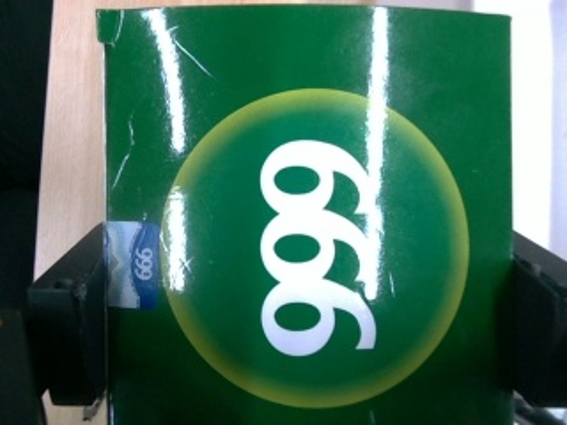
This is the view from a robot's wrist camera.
Q: please estimate depth for the spot at pixel (170, 176)
A: About 70 mm.
Q: Is the spot at pixel (199, 386) less than 30 mm out from the lens? (yes/no)
A: No.
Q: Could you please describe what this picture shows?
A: The picture shows a glossy green box with a large white 999 or 666 printed sideways inside a yellow-edged circle, positioned between two black gripper fingers above a light wood-look surface.
Q: Which lies at the greater depth: the spot at pixel (411, 57) or the spot at pixel (20, 202)?
A: The spot at pixel (20, 202).
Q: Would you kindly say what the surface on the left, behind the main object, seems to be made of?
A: It seems to be made of light-coloured wood or a wood-look laminate.
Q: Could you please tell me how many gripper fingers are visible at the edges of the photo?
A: Two gripper fingers are visible, one on the left and one on the right.
